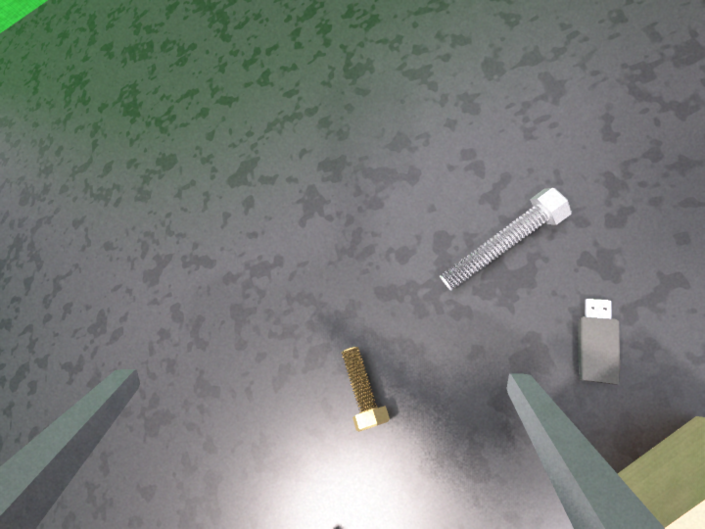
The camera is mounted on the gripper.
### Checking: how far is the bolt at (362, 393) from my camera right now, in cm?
15.7

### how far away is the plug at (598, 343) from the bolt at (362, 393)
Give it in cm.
8.6

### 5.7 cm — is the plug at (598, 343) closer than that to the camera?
no

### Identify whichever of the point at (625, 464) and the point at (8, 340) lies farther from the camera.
point at (8, 340)

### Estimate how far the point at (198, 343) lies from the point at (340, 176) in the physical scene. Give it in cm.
11.0

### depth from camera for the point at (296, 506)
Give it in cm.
16.2

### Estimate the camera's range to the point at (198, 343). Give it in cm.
20.0

